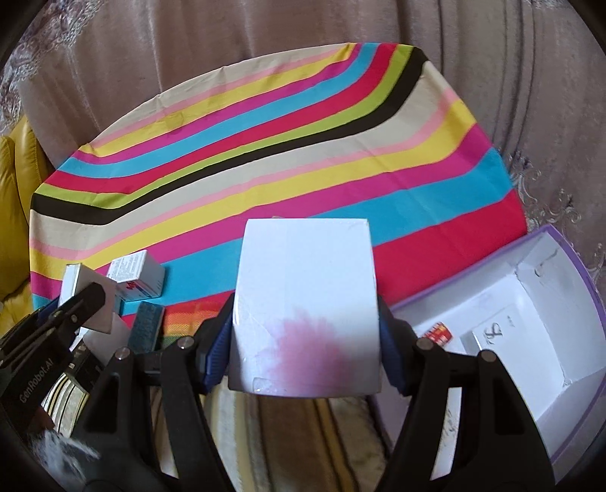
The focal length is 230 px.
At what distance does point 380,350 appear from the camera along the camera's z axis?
8.7 cm

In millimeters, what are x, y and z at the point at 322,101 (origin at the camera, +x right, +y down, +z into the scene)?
(36, -297, 453)

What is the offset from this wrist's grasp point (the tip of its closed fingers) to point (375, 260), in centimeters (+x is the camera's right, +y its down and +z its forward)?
(6.3, -1.4, 7.9)

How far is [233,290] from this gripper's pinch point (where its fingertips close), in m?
0.111

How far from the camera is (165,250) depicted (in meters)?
0.267

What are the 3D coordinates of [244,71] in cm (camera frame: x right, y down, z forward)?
(-15.8, -41.9, 47.1)

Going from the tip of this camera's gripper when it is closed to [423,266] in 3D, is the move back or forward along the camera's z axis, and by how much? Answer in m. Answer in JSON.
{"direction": "forward", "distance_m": 0.065}

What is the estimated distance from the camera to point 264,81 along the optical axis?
48.6 cm

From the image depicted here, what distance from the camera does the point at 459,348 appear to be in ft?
0.724

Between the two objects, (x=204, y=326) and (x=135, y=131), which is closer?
(x=204, y=326)

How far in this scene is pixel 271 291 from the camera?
10.1 centimetres

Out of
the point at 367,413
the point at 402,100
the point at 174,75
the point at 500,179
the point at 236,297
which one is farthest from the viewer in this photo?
the point at 174,75

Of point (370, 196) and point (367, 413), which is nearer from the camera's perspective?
point (367, 413)

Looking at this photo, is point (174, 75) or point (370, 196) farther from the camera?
point (174, 75)

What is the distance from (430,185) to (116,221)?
1.777 feet

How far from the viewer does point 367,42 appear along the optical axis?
0.418 m

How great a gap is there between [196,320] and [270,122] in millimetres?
437

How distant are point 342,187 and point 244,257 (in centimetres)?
20.3

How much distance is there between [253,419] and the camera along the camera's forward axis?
0.107 meters

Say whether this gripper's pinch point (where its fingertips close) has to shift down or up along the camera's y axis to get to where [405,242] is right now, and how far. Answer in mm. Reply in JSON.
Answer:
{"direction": "up", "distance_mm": 30}

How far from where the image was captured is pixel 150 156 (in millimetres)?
467

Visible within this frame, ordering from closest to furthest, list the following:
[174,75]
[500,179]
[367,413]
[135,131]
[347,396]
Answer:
[347,396] → [367,413] → [500,179] → [174,75] → [135,131]

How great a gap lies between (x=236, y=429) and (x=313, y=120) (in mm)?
488

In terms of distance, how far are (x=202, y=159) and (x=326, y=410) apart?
0.466 metres

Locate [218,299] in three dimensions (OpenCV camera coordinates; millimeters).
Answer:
(-84, 61, 207)

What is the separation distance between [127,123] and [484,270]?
31.66 inches

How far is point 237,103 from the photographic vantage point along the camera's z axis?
1.607ft
